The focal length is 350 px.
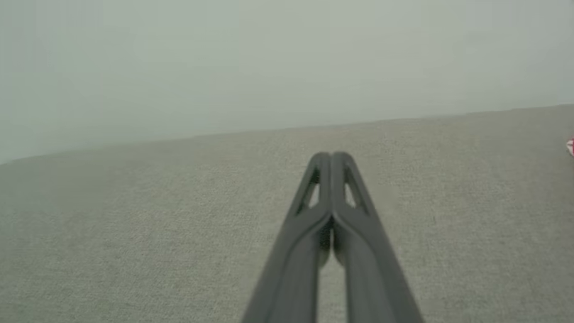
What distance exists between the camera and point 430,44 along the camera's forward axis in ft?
1.830

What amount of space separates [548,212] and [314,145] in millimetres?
259

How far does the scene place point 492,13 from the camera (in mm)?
509

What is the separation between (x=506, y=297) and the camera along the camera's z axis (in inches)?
8.16

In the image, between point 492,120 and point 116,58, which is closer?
point 492,120

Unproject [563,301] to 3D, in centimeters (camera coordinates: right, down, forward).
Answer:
(16.9, 8.7, 19.6)

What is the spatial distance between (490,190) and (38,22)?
0.859 m

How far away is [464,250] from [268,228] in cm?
15.9

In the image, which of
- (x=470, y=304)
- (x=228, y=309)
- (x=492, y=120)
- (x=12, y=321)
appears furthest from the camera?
(x=492, y=120)

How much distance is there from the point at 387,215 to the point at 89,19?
2.280ft

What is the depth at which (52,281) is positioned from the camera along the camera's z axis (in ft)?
1.046

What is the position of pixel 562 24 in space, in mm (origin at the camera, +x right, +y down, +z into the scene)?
(437, -218, 488)

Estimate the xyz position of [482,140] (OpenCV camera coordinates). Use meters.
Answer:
(0.218, -0.023, 0.366)

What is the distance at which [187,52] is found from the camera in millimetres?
675

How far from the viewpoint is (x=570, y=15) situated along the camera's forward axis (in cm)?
47.9

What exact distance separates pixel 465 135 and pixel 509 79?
0.264 m

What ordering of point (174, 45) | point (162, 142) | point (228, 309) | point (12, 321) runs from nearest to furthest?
point (228, 309), point (12, 321), point (162, 142), point (174, 45)

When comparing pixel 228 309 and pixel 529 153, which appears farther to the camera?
pixel 529 153

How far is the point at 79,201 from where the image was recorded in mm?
433

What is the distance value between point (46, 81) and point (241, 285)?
76.8 cm

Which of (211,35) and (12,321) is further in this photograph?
(211,35)

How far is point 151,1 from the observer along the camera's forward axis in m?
0.643

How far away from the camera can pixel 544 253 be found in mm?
225
